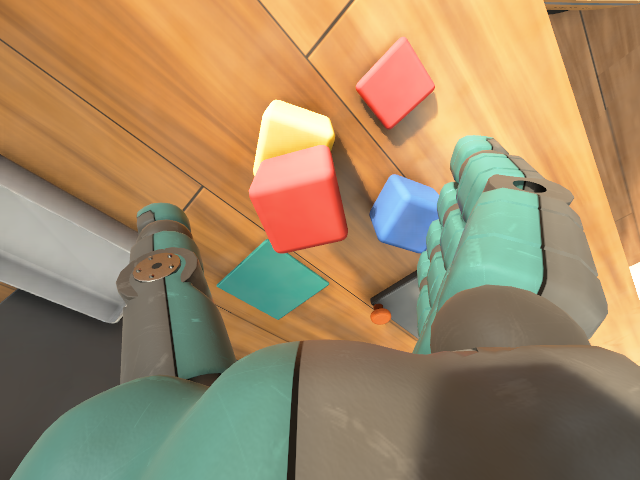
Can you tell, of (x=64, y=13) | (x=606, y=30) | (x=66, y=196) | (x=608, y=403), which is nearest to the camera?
(x=608, y=403)

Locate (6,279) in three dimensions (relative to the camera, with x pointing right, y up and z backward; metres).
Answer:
(-0.326, -0.041, -0.266)

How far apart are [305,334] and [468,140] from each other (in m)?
0.334

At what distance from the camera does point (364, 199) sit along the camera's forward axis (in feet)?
0.834

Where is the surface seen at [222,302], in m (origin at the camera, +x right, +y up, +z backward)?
(-0.129, -0.083, -0.338)

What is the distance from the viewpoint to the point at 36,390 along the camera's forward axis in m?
0.248

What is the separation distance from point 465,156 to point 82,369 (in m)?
0.411

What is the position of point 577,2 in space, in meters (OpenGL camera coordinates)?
(0.627, 0.578, -0.622)

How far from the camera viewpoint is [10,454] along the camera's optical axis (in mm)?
217

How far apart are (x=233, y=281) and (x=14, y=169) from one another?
210 millimetres

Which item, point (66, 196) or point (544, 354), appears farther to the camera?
point (66, 196)

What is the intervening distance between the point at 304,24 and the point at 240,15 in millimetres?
42

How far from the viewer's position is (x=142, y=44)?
0.580ft

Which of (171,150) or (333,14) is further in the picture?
(171,150)

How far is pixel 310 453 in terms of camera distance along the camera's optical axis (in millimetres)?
23

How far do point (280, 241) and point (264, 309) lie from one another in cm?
21.2

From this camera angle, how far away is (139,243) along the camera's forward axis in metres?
0.128

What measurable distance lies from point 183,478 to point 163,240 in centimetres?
12.4

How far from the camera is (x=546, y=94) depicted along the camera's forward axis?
0.668ft

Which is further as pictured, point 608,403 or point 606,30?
point 606,30

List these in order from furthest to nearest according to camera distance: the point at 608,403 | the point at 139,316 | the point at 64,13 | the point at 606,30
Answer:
the point at 606,30 > the point at 64,13 > the point at 139,316 > the point at 608,403

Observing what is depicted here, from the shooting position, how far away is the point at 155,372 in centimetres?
7.4

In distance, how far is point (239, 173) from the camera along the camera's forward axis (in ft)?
0.768
